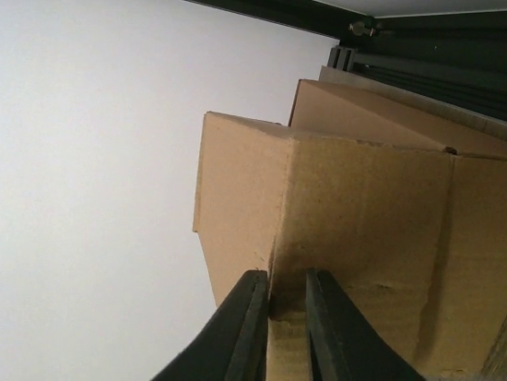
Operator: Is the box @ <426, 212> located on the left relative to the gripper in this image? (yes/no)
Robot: no
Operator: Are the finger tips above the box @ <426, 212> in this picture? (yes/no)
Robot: no
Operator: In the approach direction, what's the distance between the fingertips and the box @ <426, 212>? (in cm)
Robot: approximately 1.6 cm
